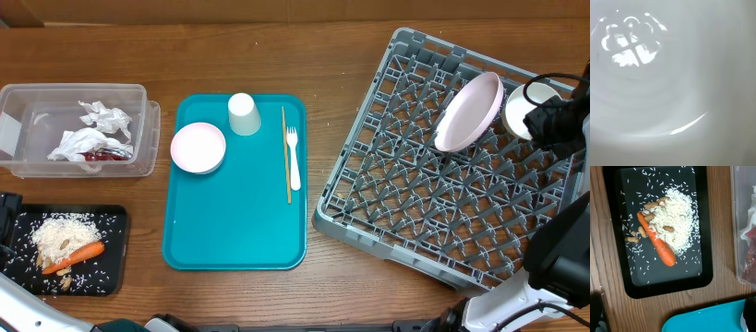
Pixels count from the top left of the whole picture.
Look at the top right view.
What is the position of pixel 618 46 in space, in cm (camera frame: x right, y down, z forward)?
(-3.0, -2.1, 18.4)

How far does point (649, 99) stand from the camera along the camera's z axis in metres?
0.186

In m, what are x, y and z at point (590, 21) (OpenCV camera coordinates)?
(-0.045, -0.035, 0.184)

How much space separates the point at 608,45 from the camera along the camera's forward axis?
0.609 feet

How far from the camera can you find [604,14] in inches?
7.16

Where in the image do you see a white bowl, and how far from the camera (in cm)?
(626, 48), 18.3 cm

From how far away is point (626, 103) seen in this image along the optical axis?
0.189 metres

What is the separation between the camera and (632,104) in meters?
0.189

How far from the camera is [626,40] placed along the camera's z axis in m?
0.182

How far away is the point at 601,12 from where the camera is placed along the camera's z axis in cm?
18.2

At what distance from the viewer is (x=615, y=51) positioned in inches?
7.30
